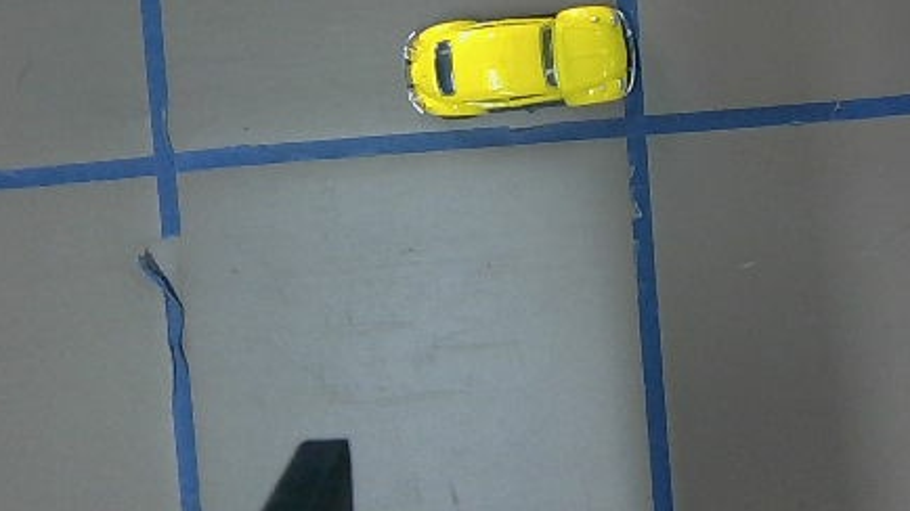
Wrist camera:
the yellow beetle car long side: 111 millimeters
